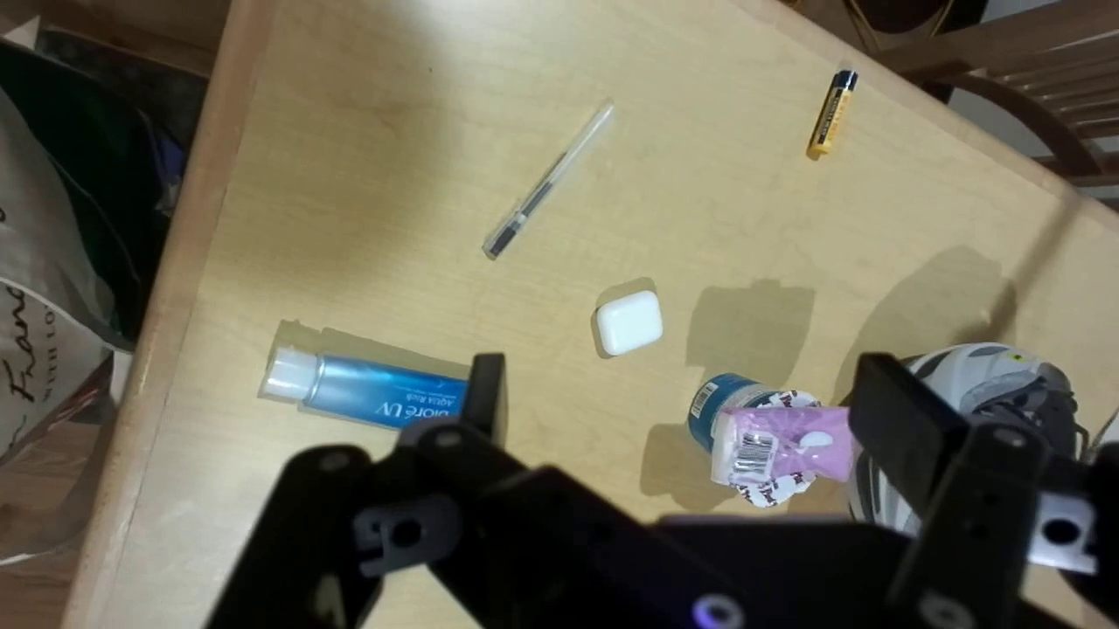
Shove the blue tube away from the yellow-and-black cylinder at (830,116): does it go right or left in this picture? left
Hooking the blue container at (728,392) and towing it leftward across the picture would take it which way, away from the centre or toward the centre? toward the centre
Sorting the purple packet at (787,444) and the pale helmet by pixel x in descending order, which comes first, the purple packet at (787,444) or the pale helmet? the pale helmet
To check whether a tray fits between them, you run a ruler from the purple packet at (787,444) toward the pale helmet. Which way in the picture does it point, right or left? right
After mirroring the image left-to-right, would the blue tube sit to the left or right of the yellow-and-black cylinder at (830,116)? right
